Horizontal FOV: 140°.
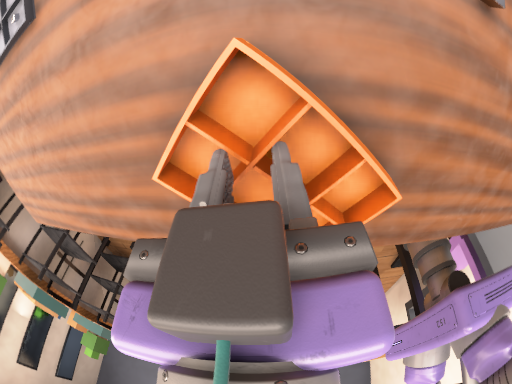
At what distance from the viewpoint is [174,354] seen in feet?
0.15

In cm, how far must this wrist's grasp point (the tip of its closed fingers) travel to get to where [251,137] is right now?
2.1

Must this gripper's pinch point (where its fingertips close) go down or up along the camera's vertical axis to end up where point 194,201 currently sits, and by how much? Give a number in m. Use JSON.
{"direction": "down", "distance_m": 0.029}

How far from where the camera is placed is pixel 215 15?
0.11 meters

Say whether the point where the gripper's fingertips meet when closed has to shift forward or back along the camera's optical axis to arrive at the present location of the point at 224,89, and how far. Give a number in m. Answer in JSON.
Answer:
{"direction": "back", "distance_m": 0.019}

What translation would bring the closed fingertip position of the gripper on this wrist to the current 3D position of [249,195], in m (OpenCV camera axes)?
(-0.003, 0.027, 0.048)

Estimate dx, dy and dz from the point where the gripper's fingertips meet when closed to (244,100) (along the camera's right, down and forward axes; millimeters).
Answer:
(-5, -43, -14)

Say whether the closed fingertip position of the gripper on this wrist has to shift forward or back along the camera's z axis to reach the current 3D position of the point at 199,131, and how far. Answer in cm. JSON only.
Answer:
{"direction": "back", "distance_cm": 2.0}

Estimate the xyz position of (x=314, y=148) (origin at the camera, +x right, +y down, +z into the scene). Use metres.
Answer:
(0.048, -0.035, 0.163)

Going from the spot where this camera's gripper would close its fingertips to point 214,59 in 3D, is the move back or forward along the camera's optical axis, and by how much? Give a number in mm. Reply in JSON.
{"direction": "back", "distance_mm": 21}

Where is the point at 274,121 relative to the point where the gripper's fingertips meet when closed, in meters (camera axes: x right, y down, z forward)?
(0.017, -0.030, -0.005)

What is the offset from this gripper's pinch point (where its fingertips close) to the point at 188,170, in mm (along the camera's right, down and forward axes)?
(-61, 3, 33)

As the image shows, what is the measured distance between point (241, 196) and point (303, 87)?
0.12m

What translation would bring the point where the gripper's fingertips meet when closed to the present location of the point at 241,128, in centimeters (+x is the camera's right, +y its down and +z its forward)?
(-0.8, -2.6, 0.2)

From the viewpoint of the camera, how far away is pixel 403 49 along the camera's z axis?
0.11 m

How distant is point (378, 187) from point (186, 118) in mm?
180

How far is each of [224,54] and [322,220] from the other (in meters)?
0.18

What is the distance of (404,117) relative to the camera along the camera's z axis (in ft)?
0.48

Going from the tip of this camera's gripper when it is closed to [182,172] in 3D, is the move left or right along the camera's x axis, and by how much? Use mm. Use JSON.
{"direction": "left", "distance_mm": 66}

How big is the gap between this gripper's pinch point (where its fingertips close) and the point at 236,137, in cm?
2.3
